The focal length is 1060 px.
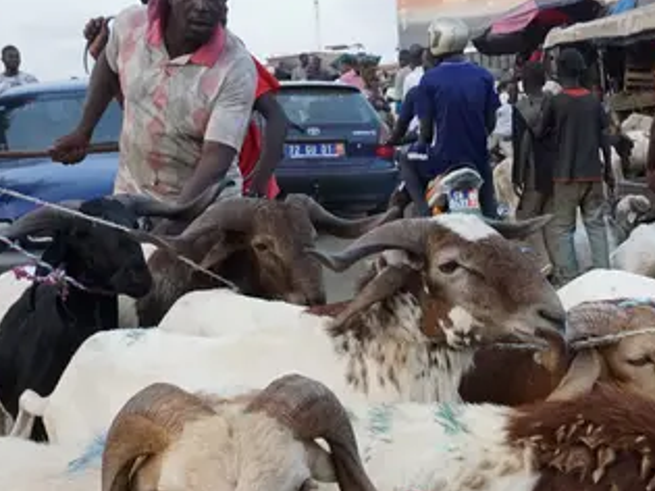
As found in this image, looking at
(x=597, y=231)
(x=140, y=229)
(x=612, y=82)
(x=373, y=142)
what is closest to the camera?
(x=140, y=229)

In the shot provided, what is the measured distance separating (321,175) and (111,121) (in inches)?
128

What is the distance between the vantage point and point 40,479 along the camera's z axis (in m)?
3.10

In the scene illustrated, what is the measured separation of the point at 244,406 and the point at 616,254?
8.01m

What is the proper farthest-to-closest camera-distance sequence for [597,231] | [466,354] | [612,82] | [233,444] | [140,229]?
1. [612,82]
2. [597,231]
3. [140,229]
4. [466,354]
5. [233,444]

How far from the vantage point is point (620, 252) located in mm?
9678

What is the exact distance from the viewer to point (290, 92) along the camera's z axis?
525 inches

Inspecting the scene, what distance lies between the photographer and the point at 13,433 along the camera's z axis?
461 cm

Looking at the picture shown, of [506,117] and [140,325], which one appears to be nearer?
[140,325]

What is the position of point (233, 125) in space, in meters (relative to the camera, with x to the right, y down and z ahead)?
(-0.41, -0.53, 4.84)

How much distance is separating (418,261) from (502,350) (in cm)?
47

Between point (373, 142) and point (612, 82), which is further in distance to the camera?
point (612, 82)

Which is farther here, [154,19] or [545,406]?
[154,19]

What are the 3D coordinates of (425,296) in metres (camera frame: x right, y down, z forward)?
(0.36, 0.19, 3.90)

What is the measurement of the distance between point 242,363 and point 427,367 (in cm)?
66

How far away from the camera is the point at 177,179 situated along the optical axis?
5.14 metres

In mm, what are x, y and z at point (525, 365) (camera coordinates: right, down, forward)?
(761, 460, 4031)

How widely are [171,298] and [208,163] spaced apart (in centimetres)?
71

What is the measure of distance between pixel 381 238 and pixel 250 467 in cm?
187

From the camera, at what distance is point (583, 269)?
992 centimetres

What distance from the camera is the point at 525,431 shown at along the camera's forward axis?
9.55 feet

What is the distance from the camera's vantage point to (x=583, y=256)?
10.0 m

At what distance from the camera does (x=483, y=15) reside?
38.1m
